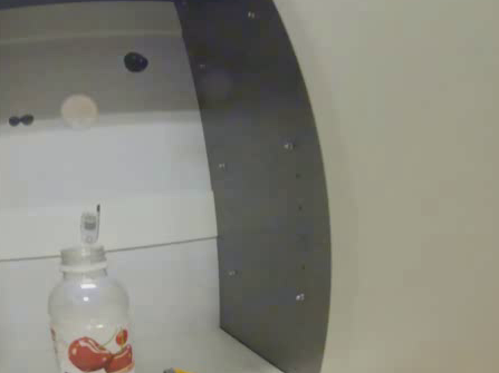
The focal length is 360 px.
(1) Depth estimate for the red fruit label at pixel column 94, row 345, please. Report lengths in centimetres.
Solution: 25.1 cm
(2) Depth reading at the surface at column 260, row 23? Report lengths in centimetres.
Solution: 37.3 cm
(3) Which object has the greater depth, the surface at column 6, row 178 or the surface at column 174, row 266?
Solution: the surface at column 174, row 266
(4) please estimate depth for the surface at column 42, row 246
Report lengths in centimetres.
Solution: 44.6 cm
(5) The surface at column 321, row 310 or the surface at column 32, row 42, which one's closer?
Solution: the surface at column 321, row 310
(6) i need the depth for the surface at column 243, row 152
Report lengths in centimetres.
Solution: 46.9 cm
